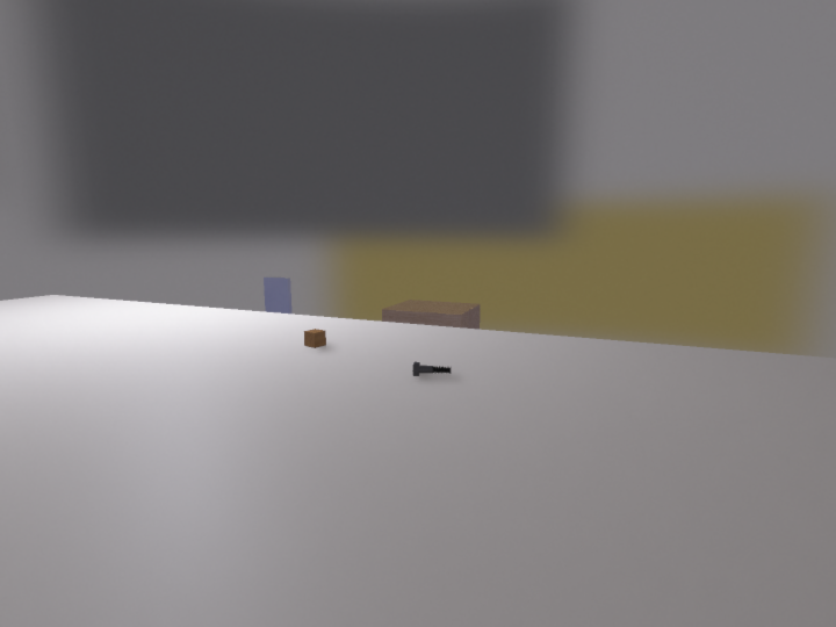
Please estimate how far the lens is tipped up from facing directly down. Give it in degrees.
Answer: 80
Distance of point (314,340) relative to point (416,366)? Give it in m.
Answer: 0.169
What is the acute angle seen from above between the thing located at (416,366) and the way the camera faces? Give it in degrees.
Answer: 84
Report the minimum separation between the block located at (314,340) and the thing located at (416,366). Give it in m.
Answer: 0.158
